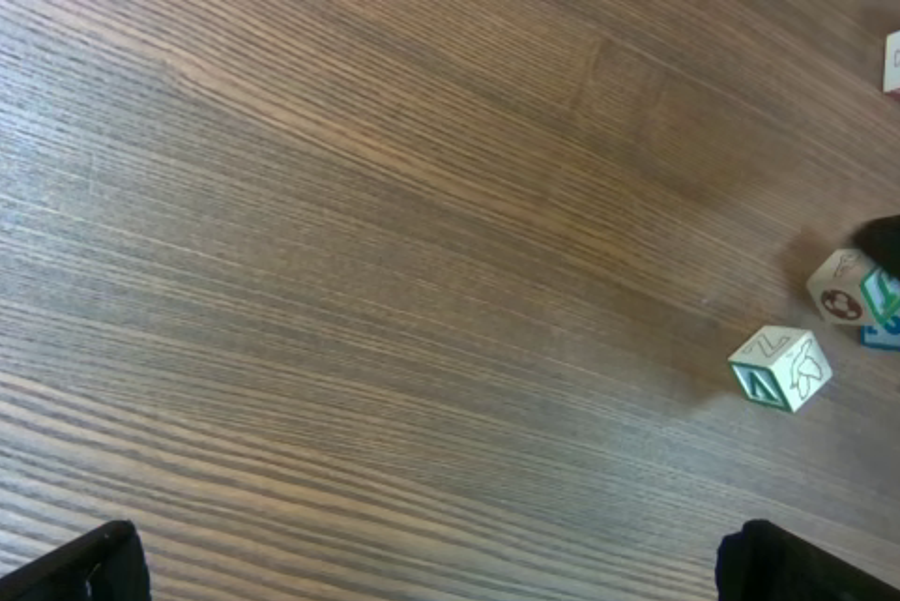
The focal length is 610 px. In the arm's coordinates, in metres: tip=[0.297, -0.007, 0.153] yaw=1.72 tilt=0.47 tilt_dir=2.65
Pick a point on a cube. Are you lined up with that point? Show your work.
Cube: pixel (781, 366)
Where the gripper would land: (322, 385)
Offset right in the picture ~ 0.213 m
Offset up in the picture ~ 0.005 m
Picture right, in the arm's axes = (cos(yaw), sin(yaw)) = (cos(1.72), sin(1.72)) = (-0.149, 0.989)
Picture up, in the arm's axes = (-sin(yaw), cos(yaw)) = (-0.989, -0.149)
Move = offset right * picture right + offset up * picture up = 0.213 * (-0.149, 0.989) + 0.005 * (-0.989, -0.149) = (-0.037, 0.210) m
Goal = tip + move = (0.297, -0.007) + (-0.037, 0.210) = (0.260, 0.203) m
Length of the move = sqrt((-0.037)**2 + 0.210**2) = 0.213 m
Lined up (within 0.02 m)? 0.213 >= 0.02, so no
